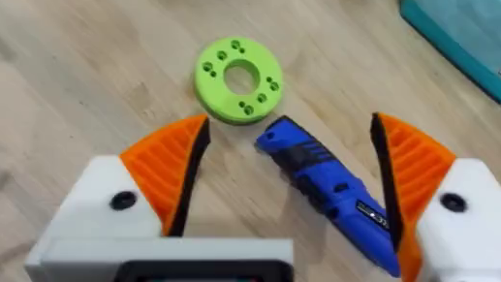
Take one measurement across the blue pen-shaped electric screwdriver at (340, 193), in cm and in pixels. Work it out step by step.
Actual span ≈ 4.9 cm
Edges: (321, 213), (356, 177)
Apparent span = √((356 - 321)² + (213 - 177)²) = 50 px
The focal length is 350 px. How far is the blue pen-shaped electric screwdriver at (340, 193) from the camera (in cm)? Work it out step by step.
Depth = focal length × actual span / apparent span = 350 × 4.9 / 50 = 34.3 cm
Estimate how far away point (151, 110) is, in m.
0.332
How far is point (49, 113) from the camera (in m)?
0.302
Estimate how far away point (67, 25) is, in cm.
32.6
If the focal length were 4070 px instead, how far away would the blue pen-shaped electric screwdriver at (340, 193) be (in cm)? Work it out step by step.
Depth = focal length × actual span / apparent span = 4070 × 4.9 / 50 = 398.9 cm
